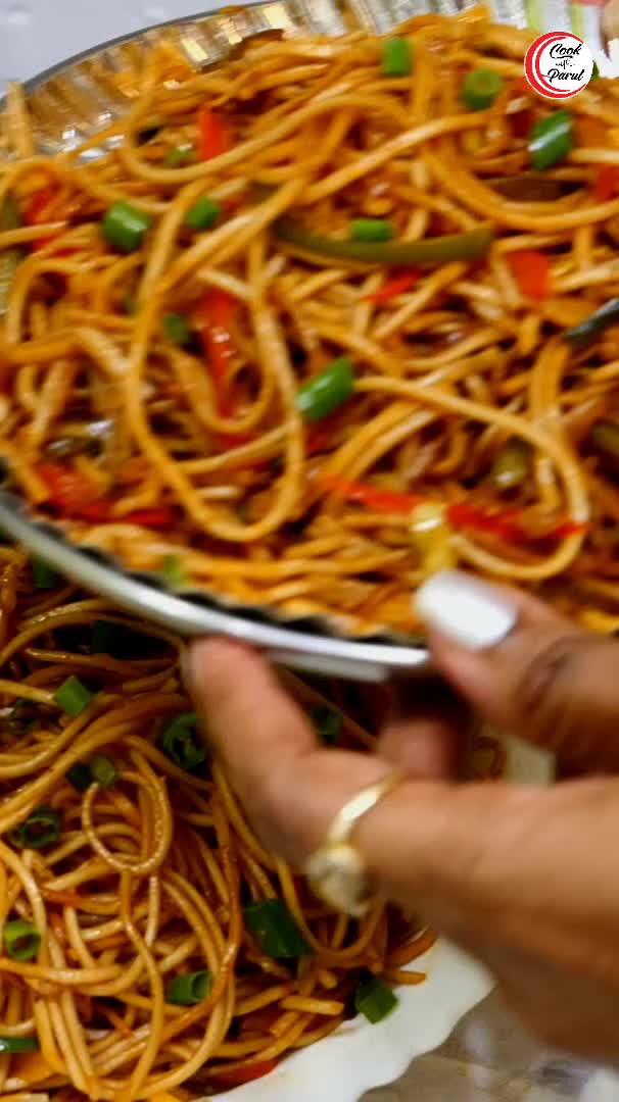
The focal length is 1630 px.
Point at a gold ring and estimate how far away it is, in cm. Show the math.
Pixel: (344, 856)
Endpoints: (330, 905), (394, 769)
Apparent size = √((394 - 330)² + (905 - 769)²) = 150 px
Real size ≈ 1.9 cm
Distance from the camera = focal length × real size / apparent size = 1630 × 1.9 / 150 = 20.6 cm
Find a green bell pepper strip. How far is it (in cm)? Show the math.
Pixel: (387, 248)
Endpoints: (275, 235), (486, 250)
Apparent size = √((486 - 275)² + (250 - 235)²) = 212 px
Real size ≈ 3.4 cm
Distance from the camera = focal length × real size / apparent size = 1630 × 3.4 / 212 = 26.1 cm
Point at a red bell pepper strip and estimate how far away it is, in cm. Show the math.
Pixel: (454, 510)
Endpoints: (324, 484), (586, 531)
Apparent size = √((586 - 324)² + (531 - 484)²) = 266 px
Real size ≈ 4.1 cm
Distance from the camera = focal length × real size / apparent size = 1630 × 4.1 / 266 = 25.1 cm
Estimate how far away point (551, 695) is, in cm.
20.1
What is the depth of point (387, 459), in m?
0.259
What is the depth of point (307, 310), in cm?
25.9
